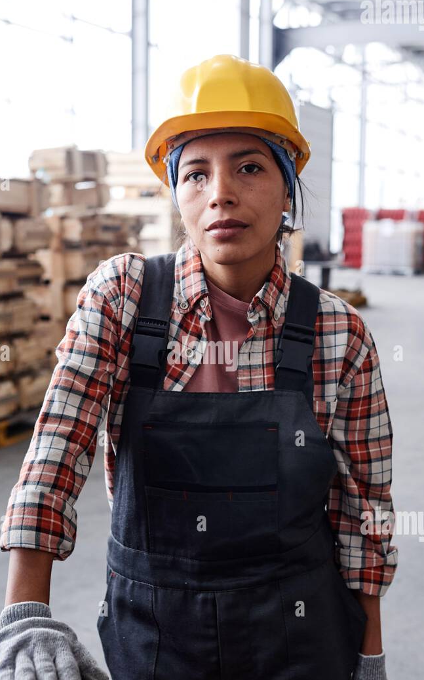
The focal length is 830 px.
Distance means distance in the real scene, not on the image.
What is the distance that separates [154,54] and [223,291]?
10569mm

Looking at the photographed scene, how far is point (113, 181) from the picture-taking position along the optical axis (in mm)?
8683

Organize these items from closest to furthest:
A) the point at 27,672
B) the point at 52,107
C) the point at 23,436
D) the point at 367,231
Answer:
the point at 27,672 → the point at 23,436 → the point at 52,107 → the point at 367,231

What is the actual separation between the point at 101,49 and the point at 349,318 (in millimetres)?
9748

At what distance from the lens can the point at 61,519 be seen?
4.25 ft

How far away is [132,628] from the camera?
1426mm

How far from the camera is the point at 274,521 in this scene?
4.48 ft

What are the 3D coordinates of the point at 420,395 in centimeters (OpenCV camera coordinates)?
(185, 49, 735)

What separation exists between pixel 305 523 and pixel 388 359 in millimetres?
7730

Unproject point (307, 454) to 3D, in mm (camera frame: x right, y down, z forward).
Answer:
(160, 193, 1380)

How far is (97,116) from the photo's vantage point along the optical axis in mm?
10454

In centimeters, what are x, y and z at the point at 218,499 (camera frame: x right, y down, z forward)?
(1, 26, 135)

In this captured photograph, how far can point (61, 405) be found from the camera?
1.37 m

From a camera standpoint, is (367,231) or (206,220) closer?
(206,220)

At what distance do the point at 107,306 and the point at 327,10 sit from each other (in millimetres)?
17725

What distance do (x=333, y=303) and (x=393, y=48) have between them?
24.7 m

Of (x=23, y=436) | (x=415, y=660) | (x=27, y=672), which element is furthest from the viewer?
(x=23, y=436)

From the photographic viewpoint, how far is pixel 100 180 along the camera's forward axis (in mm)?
7151

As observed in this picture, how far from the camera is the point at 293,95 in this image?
1544 cm

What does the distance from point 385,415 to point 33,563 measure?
2.36 feet

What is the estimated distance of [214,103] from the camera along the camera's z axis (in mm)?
1433

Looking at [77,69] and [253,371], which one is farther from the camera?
[77,69]

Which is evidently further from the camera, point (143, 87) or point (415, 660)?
point (143, 87)
